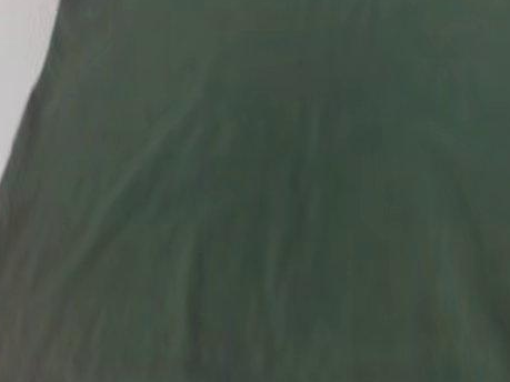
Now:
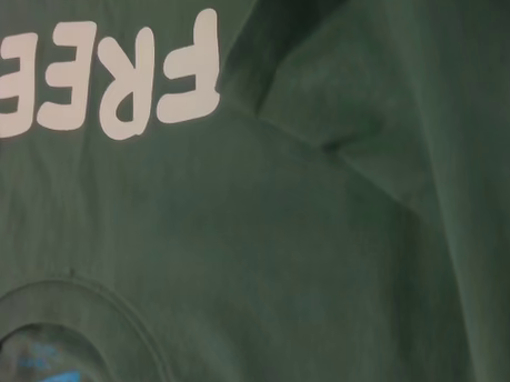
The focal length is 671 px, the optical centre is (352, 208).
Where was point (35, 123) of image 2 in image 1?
out of view
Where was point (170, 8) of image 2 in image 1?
out of view
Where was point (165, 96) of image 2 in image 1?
out of view
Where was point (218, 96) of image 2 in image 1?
out of view
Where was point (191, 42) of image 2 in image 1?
out of view
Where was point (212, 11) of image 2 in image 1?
out of view
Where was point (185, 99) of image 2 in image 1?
out of view
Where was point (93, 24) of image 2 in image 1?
out of view
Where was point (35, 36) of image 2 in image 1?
out of view
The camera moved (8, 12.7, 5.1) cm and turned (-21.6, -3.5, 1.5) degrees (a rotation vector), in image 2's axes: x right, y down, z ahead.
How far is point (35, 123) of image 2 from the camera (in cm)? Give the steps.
Match in image 1: out of view, so can't triangulate
Estimated depth ≈ 34.0 cm
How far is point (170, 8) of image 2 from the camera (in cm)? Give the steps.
Match in image 1: out of view, so can't triangulate
Estimated depth ≈ 30.4 cm
